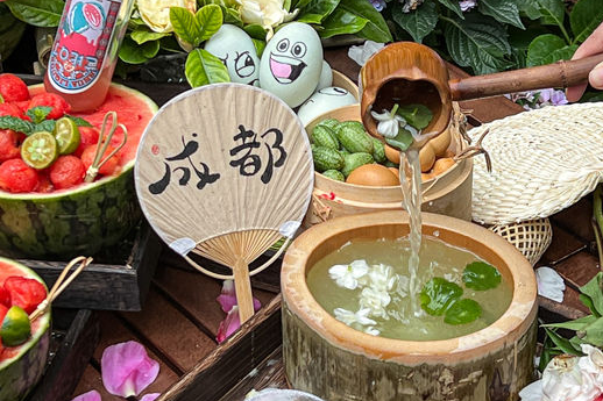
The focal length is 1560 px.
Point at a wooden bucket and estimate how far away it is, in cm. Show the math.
Pixel: (410, 366)
Edge pixels: (282, 301), (529, 380)
Size in pixels = √((529 − 282)² + (380 − 301)²) = 259 px
Actual size ≈ 22.0 cm
Depth = focal length × actual size / size in pixels = 1560 × 22.0 / 259 = 132.5 cm
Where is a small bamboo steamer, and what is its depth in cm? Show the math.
Pixel: (388, 197)
Edge pixels: (316, 184), (470, 194)
Size in pixels = √((470 − 316)² + (194 − 184)²) = 154 px
Actual size ≈ 15.0 cm
Depth = focal length × actual size / size in pixels = 1560 × 15.0 / 154 = 151.9 cm
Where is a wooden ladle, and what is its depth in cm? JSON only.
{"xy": [439, 88], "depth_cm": 138.6}
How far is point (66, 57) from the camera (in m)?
1.59
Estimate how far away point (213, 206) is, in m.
1.47
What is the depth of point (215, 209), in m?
1.47
